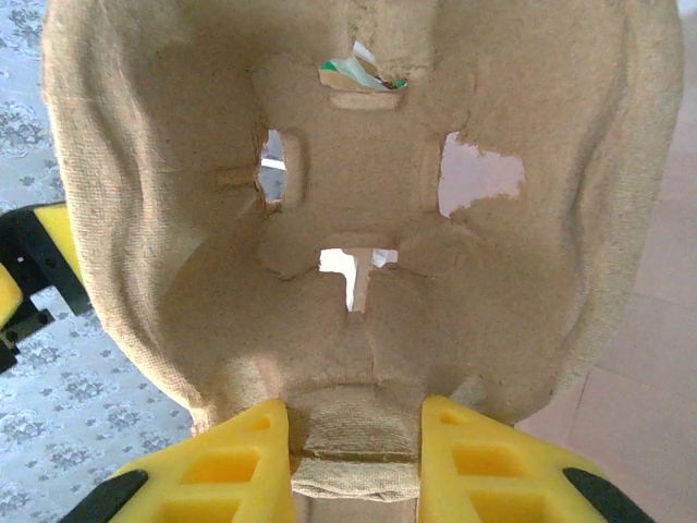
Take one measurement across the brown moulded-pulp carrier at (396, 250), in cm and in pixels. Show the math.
Real size ≈ 10.7 cm
Edges: (77, 250), (639, 250)
Size in pixels = 639 − 77 = 562 px
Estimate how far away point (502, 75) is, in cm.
8.4
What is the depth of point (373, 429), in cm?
8.7
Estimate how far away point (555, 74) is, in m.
0.08
